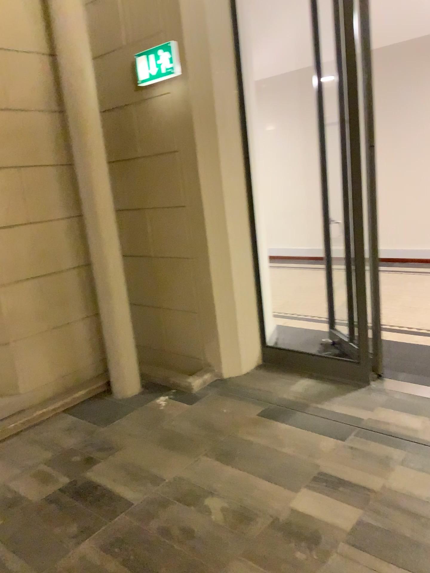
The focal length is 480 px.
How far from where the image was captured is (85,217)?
331 cm

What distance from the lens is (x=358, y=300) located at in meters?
3.19

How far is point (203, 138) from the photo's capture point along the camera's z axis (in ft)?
10.7

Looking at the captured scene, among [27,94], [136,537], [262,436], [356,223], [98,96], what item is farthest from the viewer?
[98,96]

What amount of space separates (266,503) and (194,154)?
2.21 m

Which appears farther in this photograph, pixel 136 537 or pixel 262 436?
pixel 262 436

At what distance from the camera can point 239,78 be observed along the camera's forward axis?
3.40m

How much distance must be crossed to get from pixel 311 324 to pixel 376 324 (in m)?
1.43

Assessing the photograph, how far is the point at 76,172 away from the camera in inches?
134

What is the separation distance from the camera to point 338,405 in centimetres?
298

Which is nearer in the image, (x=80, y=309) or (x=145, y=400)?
(x=145, y=400)

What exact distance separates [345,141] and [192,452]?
6.92 feet

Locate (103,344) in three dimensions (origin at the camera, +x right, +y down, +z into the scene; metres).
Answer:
(-0.88, 0.51, 3.79)

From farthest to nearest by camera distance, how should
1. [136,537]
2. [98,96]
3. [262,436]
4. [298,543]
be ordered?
[98,96], [262,436], [136,537], [298,543]

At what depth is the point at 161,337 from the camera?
3949 millimetres

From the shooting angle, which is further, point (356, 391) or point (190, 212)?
point (190, 212)

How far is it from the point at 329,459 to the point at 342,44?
2370 mm

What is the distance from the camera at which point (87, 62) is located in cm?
301

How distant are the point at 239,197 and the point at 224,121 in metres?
0.55

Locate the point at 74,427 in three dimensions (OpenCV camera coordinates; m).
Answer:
(-0.90, 0.95, 3.06)

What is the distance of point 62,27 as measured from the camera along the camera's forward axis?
299 cm

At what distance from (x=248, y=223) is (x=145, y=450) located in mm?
1800

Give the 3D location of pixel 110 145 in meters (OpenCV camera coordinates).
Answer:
(-0.83, -1.08, 3.81)
